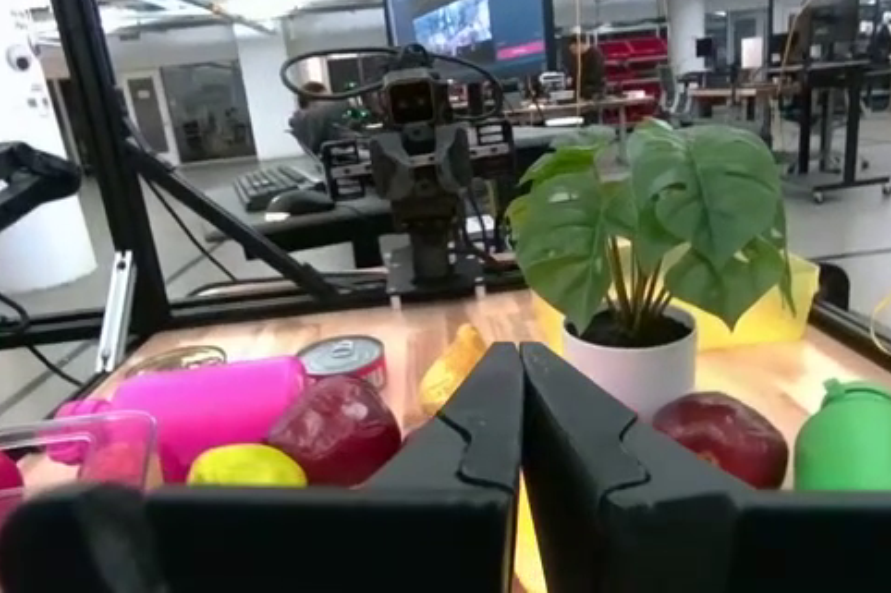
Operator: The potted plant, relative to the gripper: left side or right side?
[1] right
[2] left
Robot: 1
